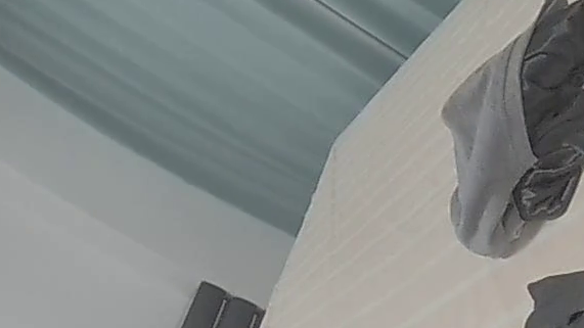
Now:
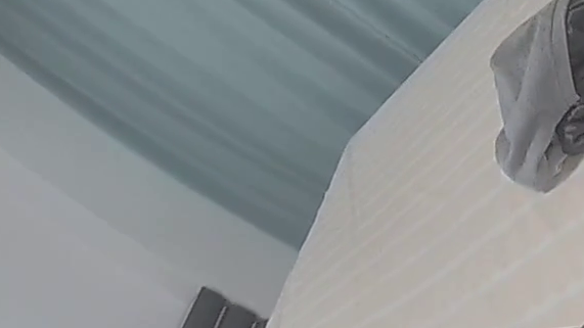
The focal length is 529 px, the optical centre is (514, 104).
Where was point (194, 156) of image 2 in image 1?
[188, 152]
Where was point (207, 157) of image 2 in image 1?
[200, 153]
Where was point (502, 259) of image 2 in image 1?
[460, 327]
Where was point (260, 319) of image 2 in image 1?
[258, 316]
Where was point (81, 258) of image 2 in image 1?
[81, 258]
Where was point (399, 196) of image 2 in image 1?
[374, 221]
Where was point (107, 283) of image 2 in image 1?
[108, 282]
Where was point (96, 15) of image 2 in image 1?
[80, 17]
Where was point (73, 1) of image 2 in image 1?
[55, 4]
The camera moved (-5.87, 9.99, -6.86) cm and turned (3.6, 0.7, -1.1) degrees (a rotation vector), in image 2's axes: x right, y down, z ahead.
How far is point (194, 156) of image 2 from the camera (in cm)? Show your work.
Same point in image 1: (188, 152)
Lens distortion: too large to triangulate
Depth ≈ 256.0 cm
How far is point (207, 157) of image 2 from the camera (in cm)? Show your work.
Same point in image 1: (200, 153)
Lens distortion: too large to triangulate
Depth ≈ 254.9 cm
